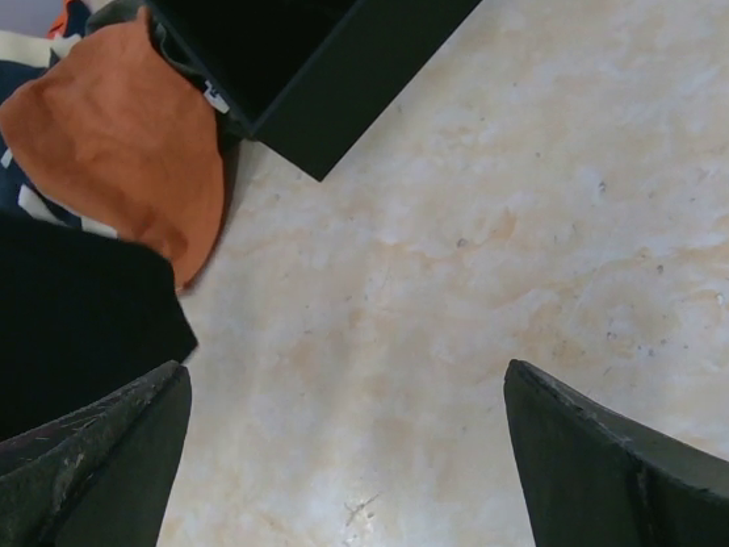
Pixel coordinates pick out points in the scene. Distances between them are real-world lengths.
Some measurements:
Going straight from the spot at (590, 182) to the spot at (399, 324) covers 0.14 metres.
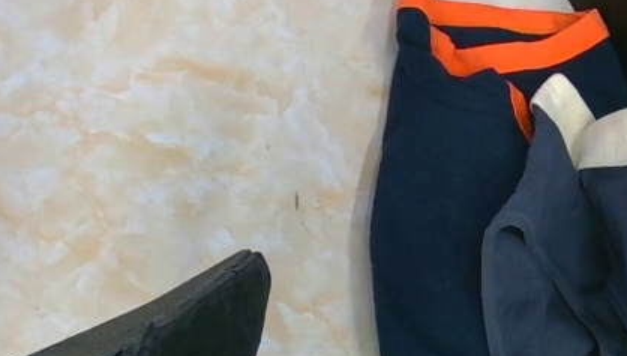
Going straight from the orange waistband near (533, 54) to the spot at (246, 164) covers 0.19 metres.
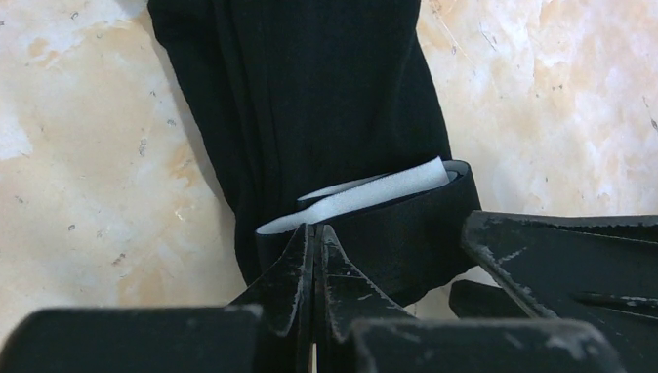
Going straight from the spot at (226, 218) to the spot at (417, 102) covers 0.09 metres.
